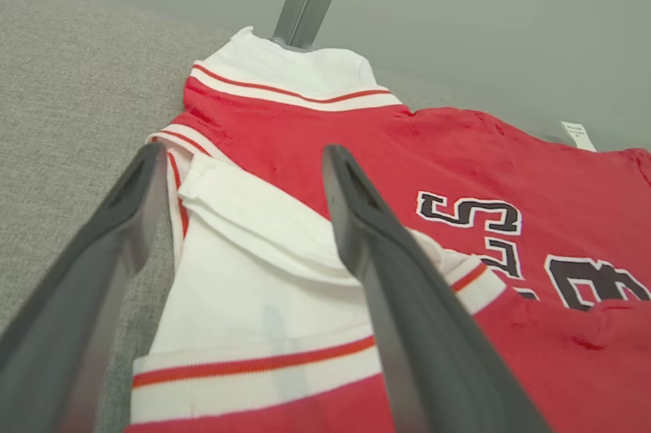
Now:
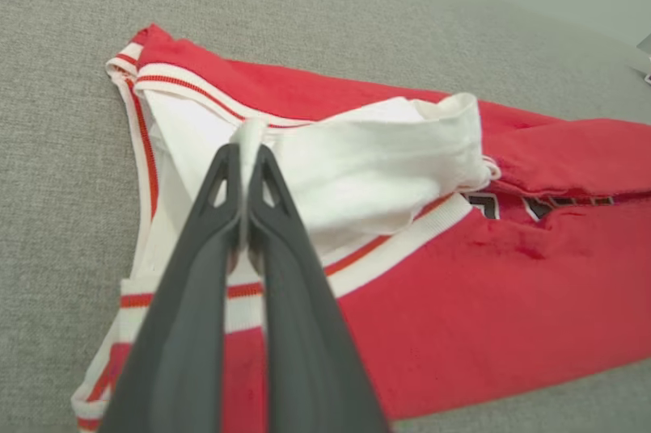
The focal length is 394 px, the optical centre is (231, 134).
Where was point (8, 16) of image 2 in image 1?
[43, 223]
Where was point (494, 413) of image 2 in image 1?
out of view
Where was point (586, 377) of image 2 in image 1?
out of view
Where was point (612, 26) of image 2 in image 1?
out of view
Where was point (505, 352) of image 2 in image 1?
out of view
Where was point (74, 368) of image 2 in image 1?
out of view
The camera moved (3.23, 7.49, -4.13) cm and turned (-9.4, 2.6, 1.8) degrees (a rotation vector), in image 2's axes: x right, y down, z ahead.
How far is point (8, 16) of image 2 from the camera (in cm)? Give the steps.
Match in image 1: (43, 223)
Lens distortion: small
Without the rotation = (43, 223) rotated by (9.4, -2.6, -1.8) degrees = (27, 164)
Disparity in y = 164 - 16 = 148 px
Pixels from centre = 164 - 134 = 30 px
Depth = (focal length · move down - pixels from centre · move ahead) / disparity = (394 · 7.49 - 30 · (-4.13)) / 148 = (2951.06 - (-123.9)) / 148 = 3074.96 / 148 = 20.8 cm
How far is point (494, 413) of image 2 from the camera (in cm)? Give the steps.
Match in image 1: out of view, so can't triangulate
Depth by eye ≈ 15.5 cm
